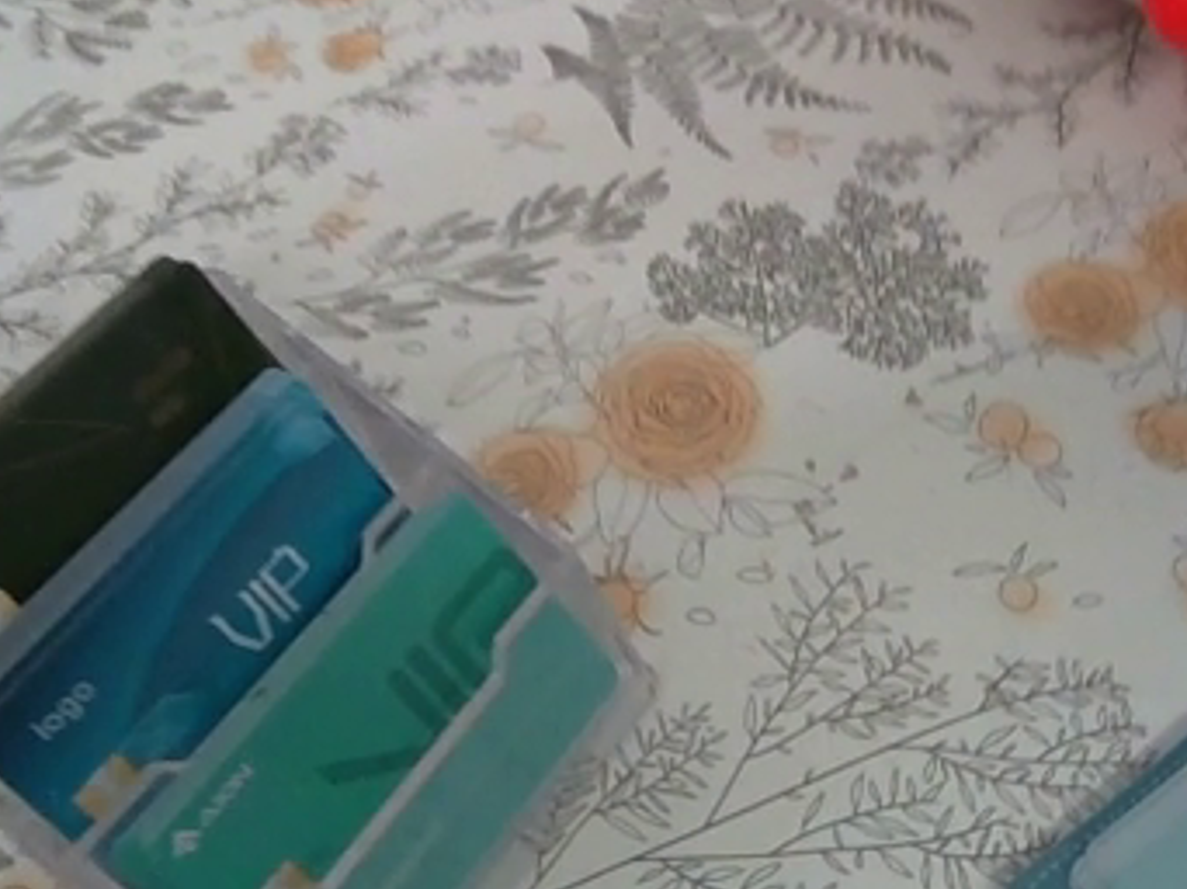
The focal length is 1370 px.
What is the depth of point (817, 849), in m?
0.271
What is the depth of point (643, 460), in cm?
32.8
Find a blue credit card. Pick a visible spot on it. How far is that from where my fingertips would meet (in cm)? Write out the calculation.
Where the fingertips would meet: pixel (572, 766), depth: about 9.3 cm
Blue credit card: pixel (137, 647), depth: about 25.2 cm
Ahead = object depth - fingertip depth = 25.2 - 9.3 = 15.9 cm
Right of the fingertips: about -7.7 cm
Down from the fingertips: about 3.7 cm
Straight-line distance = sqrt(ahead^2 + right^2 + down^2) = sqrt(15.9^2 + (-7.7)^2 + 3.7^2) = 18.0 cm
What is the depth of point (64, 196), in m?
0.398
